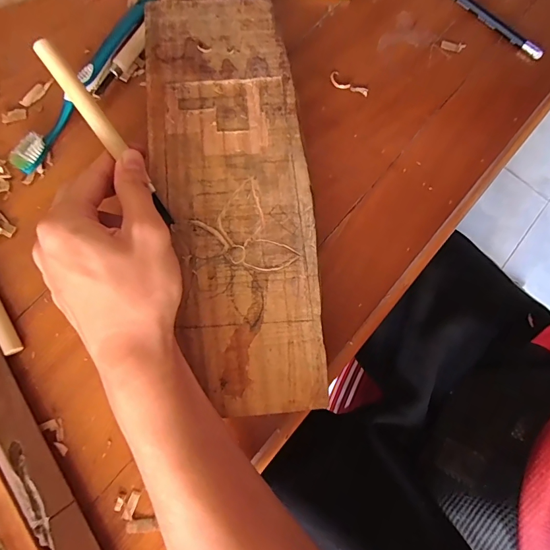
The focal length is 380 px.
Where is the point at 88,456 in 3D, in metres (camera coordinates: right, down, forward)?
(-0.132, 0.128, 0.269)

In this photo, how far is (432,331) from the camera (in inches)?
15.10

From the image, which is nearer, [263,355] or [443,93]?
[263,355]

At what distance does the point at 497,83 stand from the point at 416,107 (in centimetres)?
8.4

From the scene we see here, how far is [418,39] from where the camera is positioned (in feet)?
1.140

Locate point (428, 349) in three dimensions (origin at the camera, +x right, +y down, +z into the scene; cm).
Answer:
(15.6, 7.6, 38.4)

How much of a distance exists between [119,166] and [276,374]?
16.6 centimetres

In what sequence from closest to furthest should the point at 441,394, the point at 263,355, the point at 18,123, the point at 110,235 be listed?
the point at 110,235 → the point at 263,355 → the point at 18,123 → the point at 441,394

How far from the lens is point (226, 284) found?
258 millimetres

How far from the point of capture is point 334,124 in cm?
33.1

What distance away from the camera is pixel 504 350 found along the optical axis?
0.386 meters

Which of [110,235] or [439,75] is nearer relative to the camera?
[110,235]

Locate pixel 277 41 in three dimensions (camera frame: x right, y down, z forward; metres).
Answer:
(0.002, -0.180, 0.293)

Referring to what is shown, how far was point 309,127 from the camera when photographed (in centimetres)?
32.7

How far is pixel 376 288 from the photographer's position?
12.05 inches

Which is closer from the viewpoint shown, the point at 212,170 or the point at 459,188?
the point at 212,170

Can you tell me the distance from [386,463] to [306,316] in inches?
8.16

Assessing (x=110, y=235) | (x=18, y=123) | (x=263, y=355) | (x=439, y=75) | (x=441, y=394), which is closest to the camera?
(x=110, y=235)

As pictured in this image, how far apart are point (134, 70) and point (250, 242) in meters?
0.193

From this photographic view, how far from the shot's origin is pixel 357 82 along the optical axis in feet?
1.101

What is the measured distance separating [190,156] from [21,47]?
0.188 m

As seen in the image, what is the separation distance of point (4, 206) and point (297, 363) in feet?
0.843

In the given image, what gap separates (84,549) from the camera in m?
0.248
